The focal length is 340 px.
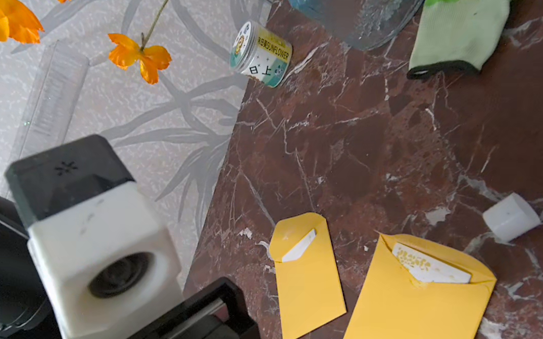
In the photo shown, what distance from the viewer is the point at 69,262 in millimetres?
78

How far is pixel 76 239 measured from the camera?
8.1 centimetres

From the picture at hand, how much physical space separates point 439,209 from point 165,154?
2.035 feet

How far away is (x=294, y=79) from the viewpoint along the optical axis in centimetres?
61.1

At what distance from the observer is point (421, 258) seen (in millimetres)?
300

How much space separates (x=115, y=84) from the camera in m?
0.732

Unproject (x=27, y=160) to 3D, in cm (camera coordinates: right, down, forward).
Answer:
(-7.0, -0.2, 9.4)

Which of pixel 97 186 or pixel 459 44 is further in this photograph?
pixel 459 44

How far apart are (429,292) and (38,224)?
29.0 cm

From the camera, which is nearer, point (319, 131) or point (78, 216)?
point (78, 216)

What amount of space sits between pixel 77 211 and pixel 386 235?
30.1 cm

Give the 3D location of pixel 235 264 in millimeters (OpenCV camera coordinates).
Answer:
(-65, 157, 590)

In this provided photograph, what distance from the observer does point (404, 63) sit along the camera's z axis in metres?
0.401

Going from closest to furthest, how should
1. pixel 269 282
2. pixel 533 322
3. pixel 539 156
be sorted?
1. pixel 533 322
2. pixel 539 156
3. pixel 269 282

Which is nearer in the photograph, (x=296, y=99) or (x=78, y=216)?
(x=78, y=216)

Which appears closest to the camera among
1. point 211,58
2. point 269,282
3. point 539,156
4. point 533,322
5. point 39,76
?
point 533,322

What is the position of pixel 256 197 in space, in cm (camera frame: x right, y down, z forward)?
(-2.8, 4.7, 60.0)

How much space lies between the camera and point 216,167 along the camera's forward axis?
2.748 ft

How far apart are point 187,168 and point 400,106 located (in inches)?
21.48

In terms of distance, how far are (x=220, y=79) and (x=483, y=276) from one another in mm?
687

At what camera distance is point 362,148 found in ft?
1.360

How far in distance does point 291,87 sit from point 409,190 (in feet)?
1.064

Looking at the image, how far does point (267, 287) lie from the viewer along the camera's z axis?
1.603 ft
